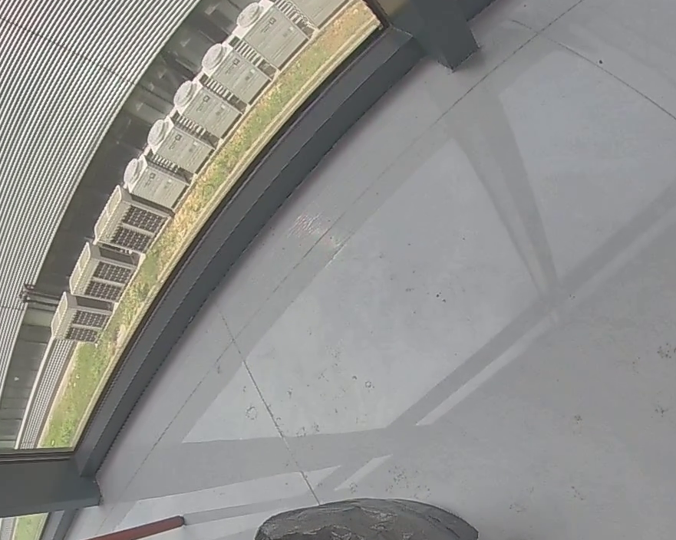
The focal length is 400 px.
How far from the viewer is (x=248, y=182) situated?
80.3 centimetres

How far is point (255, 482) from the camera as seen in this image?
0.662m

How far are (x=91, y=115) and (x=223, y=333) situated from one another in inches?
18.20

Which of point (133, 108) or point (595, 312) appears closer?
point (595, 312)

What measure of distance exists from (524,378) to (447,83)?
50.6cm

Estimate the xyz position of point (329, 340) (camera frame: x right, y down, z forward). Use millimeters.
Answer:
(-15, 113, 651)

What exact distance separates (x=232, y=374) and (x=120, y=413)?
16.28 inches

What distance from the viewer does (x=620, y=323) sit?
16.21 inches

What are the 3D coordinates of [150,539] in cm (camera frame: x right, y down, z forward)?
(-50.5, 63.2, 81.1)

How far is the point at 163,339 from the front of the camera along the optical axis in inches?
34.26

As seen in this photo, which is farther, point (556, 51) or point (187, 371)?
point (187, 371)

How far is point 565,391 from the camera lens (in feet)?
1.392

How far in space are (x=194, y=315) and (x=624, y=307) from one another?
81.2cm

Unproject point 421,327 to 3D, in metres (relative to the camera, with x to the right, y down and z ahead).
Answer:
(0.119, 0.080, 0.564)

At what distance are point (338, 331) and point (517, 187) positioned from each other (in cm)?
34.9

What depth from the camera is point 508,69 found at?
0.614 meters

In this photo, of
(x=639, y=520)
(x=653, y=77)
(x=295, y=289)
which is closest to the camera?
(x=639, y=520)

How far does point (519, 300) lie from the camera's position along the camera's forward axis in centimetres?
49.5

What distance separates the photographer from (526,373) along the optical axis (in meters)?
0.459

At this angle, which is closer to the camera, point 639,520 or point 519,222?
point 639,520

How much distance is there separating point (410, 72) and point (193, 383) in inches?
29.42

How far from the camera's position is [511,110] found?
58.8 cm

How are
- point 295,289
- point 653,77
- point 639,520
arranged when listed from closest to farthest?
1. point 639,520
2. point 653,77
3. point 295,289
